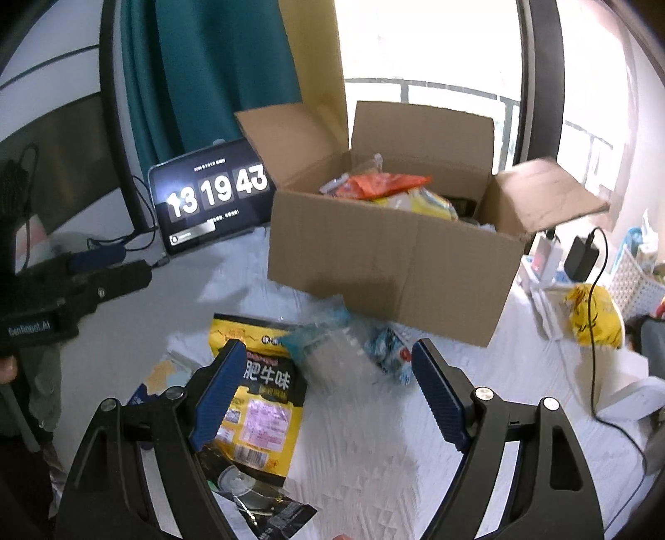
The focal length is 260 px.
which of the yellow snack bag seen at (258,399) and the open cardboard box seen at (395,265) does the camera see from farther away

The open cardboard box sits farther back.

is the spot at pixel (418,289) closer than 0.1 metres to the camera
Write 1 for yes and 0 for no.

0

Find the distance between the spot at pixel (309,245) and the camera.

I'd estimate 0.268 metres.

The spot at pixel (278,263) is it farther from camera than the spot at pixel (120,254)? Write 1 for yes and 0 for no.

1

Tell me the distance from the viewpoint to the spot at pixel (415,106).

Depth: 0.379 metres.

